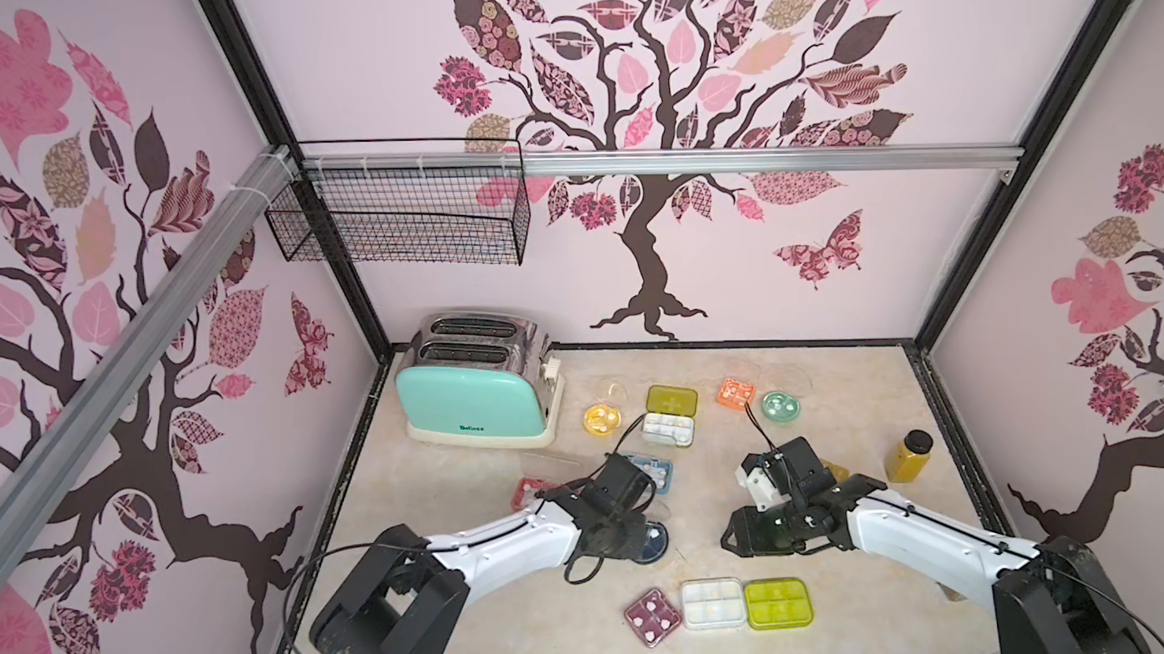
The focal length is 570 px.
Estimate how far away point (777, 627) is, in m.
0.851
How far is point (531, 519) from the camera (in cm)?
59.0
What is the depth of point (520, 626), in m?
0.866
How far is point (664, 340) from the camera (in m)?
1.266
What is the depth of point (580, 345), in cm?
127.2
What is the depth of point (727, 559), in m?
0.928
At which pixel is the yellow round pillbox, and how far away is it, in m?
(602, 420), 1.096 m
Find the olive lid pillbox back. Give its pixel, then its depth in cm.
(669, 418), 110.3 cm
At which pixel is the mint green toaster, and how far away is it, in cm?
(479, 380), 97.8 cm
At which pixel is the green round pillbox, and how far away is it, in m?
(778, 406), 1.127 m
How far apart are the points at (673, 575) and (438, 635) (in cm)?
50.5
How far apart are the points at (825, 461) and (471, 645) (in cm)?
66.5
